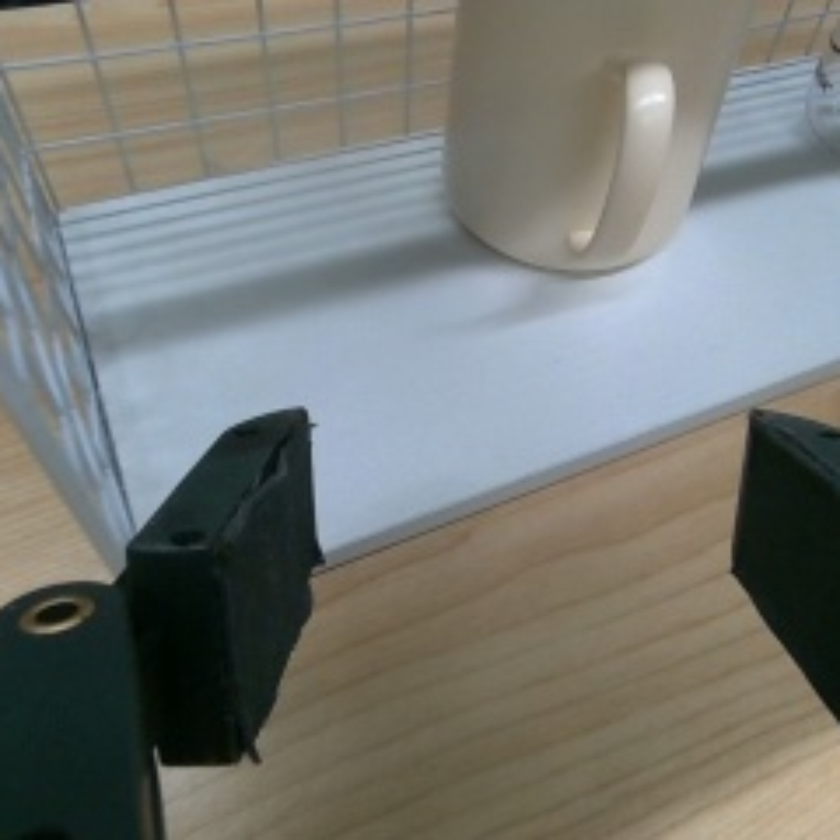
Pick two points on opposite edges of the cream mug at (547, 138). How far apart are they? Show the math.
Actual size: about 7.7 cm
Opposite edges: (446, 138), (708, 138)
Apparent size = 708 - 446 = 262 px
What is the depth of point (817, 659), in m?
0.084
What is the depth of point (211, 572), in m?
0.069
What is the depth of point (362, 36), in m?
0.355
